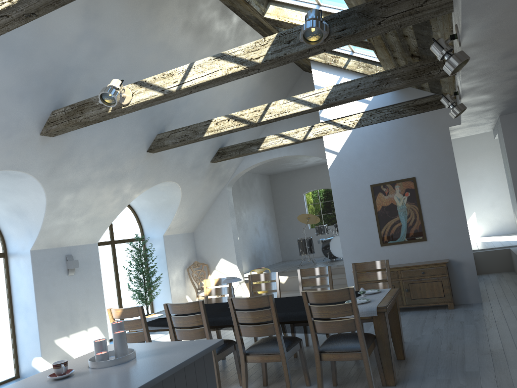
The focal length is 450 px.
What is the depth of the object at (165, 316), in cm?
536.5
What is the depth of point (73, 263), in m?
7.034
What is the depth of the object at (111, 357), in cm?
296.1
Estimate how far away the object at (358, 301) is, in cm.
442.1
